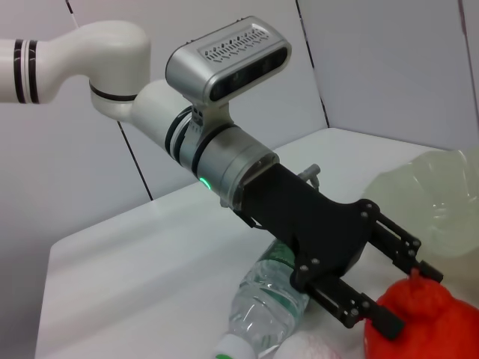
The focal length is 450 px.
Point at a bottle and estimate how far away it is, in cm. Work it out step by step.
Pixel: (268, 308)
Endpoints: (235, 294), (299, 322)
Apparent size = sqrt((299 - 235)^2 + (322 - 294)^2) = 70 px
Actual size: about 6.0 cm
Depth = focal length * actual size / apparent size = 450 * 6.0 / 70 = 38.6 cm
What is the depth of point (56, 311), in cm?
58.0
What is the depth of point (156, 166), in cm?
86.7
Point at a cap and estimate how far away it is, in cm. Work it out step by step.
Pixel: (232, 347)
Endpoints: (217, 346), (251, 346)
Apparent size = 251 - 217 = 34 px
Actual size: about 2.6 cm
Depth = focal length * actual size / apparent size = 450 * 2.6 / 34 = 34.4 cm
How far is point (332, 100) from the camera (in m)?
0.91
